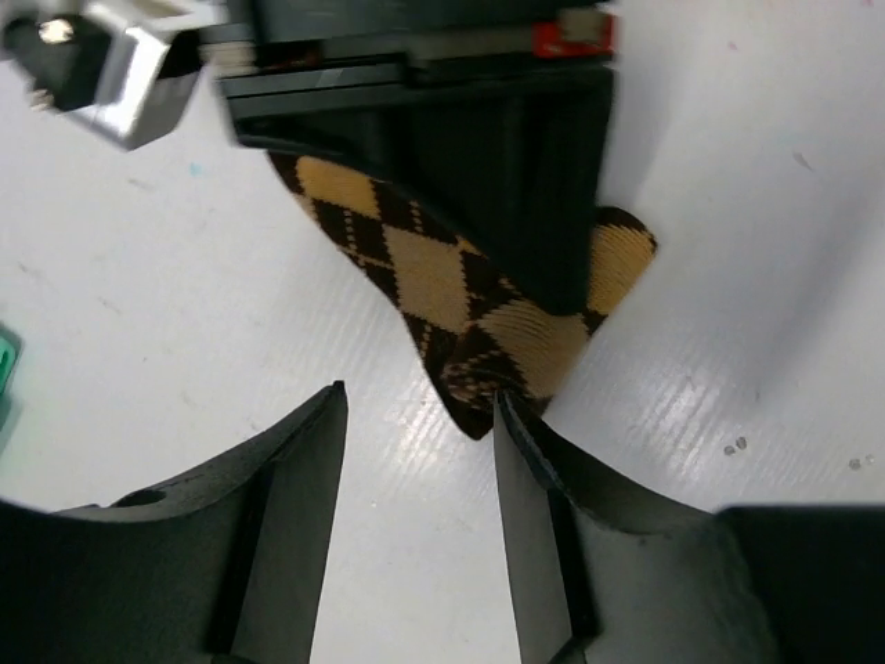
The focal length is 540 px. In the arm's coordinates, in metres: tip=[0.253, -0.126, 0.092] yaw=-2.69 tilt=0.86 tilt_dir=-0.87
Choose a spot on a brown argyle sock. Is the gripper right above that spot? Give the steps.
Brown argyle sock: at (484, 339)
Spot straight below the gripper: (458, 379)
Offset right in the picture ≈ 0.009 m
Offset up in the picture ≈ 0.014 m
Picture right, in the arm's axes = (cos(yaw), sin(yaw)) = (cos(-2.69), sin(-2.69)) = (-0.900, -0.436)
Picture up, in the arm's axes = (-sin(yaw), cos(yaw)) = (0.436, -0.900)
Move = offset right × picture right + offset up × picture up = 0.009 × (-0.900, -0.436) + 0.014 × (0.436, -0.900) = (-0.002, -0.017) m
Target = tip + move = (0.253, -0.126) + (-0.002, -0.017) = (0.251, -0.143) m
Distance to move = √((-0.002)² + (-0.017)²) = 0.017 m
Lined up (within 0.02 m)? 0.017 < 0.02, so yes
